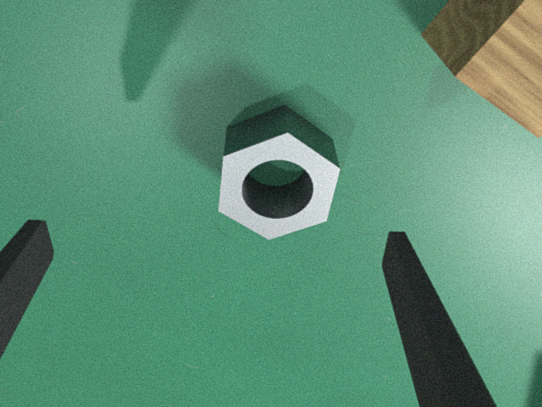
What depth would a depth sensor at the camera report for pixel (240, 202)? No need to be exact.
The estimated depth of pixel (240, 202) from the camera is 17 centimeters.

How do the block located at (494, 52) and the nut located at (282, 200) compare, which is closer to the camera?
In the comparison between the block located at (494, 52) and the nut located at (282, 200), the closer to the camera is the block.

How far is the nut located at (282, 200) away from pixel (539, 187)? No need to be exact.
Pixel (539, 187) lies at a distance from the nut located at (282, 200) of about 10 centimeters.

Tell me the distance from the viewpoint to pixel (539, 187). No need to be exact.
The camera sees pixel (539, 187) at a depth of 19 centimeters.

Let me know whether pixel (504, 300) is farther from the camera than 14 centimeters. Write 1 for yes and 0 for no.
1

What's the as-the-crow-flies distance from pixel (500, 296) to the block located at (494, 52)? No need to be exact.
The block located at (494, 52) lies at a distance from pixel (500, 296) of about 14 centimeters.

